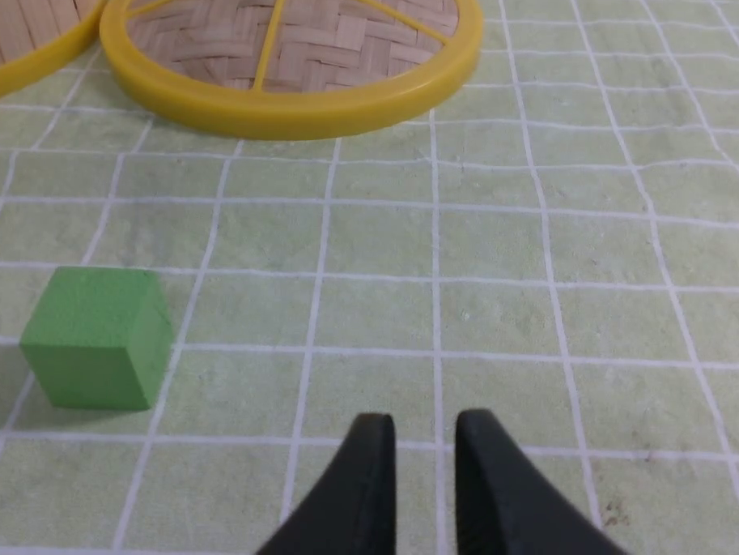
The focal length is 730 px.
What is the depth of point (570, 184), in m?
0.352
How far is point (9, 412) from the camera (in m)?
0.256
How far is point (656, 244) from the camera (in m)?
0.323
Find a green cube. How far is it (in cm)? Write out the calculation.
Location: (95, 343)
Endpoints: (22, 335), (173, 341)
Size in the image = √((173 − 22)² + (341 − 335)²) = 151 px
Real size ≈ 5.2 cm
Distance from the camera = focal length × real size ÷ size in the image = 730 × 5.2 ÷ 151 = 25.1 cm
